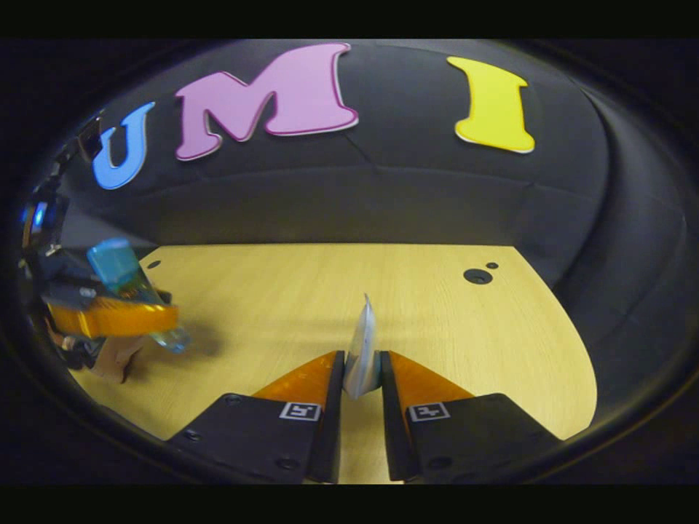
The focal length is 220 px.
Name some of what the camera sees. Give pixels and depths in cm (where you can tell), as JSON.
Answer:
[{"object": "tube", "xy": [362, 349], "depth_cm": 11.4}, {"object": "pale teal bottle", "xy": [137, 292]}]

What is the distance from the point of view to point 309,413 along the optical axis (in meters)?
0.061

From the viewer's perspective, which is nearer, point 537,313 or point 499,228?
point 537,313

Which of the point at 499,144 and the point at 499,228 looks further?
the point at 499,228

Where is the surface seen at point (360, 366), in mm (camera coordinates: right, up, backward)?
(5, -63, -106)

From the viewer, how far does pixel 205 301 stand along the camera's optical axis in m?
0.344

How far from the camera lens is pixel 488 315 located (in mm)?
268

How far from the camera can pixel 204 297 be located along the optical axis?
0.357 m

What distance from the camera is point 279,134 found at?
30.6cm

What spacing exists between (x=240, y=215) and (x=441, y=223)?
45.0cm

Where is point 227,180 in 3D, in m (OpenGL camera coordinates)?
(-0.262, 0.205, -0.381)

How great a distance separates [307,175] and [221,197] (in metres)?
0.220

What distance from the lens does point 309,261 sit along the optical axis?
441 mm

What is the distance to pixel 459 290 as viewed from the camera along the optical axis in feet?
1.064

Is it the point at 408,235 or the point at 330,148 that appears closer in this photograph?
the point at 330,148

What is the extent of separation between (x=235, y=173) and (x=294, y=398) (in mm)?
457

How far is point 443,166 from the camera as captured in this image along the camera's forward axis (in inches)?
12.97

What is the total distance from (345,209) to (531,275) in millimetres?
422
